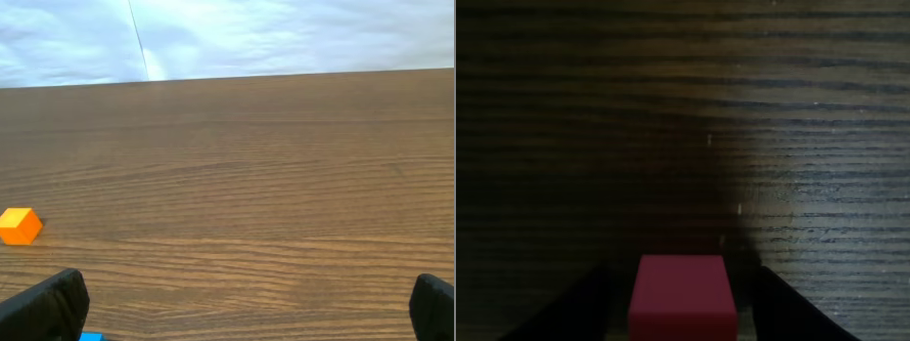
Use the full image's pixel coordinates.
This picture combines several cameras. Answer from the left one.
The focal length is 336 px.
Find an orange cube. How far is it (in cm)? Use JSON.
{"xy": [18, 225], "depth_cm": 32.1}
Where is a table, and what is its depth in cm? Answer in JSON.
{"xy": [332, 185], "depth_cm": 36.9}
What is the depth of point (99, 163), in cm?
43.5
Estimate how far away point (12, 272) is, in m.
0.306
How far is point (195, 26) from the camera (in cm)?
56.1
